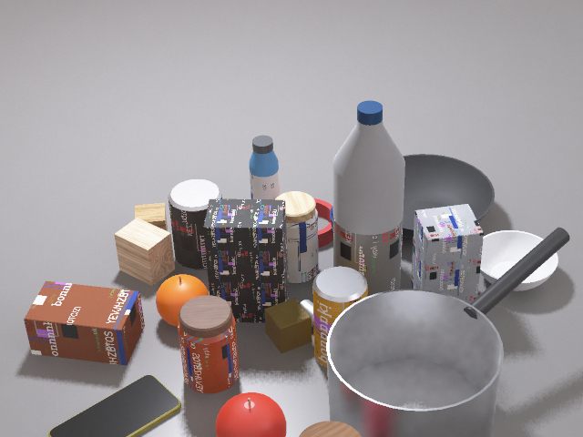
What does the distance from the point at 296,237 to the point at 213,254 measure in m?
0.129

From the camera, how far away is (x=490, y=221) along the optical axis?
162.0cm

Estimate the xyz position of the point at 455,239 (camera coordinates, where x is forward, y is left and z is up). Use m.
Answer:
(1.381, -0.206, -0.027)

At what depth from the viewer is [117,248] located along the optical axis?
152.7 cm

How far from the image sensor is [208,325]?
1.293m

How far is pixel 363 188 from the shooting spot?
1308 millimetres

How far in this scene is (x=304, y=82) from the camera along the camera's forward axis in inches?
77.34

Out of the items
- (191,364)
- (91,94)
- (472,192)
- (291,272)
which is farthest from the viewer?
(91,94)

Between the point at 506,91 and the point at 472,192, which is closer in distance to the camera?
the point at 472,192

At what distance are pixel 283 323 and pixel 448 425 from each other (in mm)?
283

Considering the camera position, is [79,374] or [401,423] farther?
[79,374]

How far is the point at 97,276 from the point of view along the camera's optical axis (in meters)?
1.544

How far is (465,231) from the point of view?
1.384m

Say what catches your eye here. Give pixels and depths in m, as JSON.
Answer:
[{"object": "pot", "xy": [423, 358], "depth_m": 1.384}]

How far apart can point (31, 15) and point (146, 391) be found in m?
1.112

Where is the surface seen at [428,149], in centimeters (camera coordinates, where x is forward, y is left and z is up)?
(177.9, -22.2, 11.1)

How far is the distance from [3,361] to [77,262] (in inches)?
8.27

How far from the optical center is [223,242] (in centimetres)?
137.8
